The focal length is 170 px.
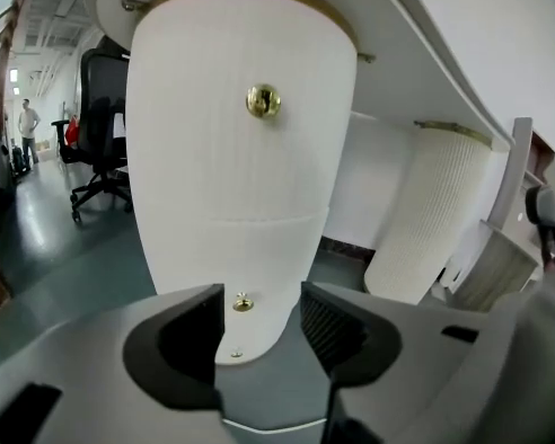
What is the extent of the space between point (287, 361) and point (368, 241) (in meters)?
0.676

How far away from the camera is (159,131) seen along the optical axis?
0.132 m

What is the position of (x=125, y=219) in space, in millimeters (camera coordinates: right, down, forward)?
(-969, 4, 856)

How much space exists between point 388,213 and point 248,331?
0.783 metres

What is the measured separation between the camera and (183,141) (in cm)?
13.4

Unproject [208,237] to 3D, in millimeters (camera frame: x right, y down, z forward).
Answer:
(-79, 19, 186)

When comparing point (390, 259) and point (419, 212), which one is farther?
point (390, 259)

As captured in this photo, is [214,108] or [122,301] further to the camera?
[122,301]

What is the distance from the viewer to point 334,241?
2.960ft

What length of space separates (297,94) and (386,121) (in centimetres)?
70.9

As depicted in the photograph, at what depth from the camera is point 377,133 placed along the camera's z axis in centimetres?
63.2

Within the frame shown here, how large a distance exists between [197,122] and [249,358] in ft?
1.769

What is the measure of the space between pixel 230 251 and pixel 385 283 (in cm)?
66.9

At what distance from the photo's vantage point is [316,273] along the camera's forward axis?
786mm

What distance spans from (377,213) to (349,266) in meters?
0.303

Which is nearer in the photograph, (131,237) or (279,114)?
(279,114)

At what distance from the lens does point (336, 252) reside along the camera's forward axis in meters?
0.925

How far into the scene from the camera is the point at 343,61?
0.136 metres

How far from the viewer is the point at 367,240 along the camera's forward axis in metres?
0.848

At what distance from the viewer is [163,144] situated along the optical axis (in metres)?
0.138

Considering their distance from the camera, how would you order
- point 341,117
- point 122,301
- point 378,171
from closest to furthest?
point 341,117
point 122,301
point 378,171

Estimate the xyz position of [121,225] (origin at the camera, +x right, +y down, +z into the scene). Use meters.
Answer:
(-0.938, 0.047, 0.794)

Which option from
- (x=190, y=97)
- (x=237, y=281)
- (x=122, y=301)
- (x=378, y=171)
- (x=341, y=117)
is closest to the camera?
(x=190, y=97)
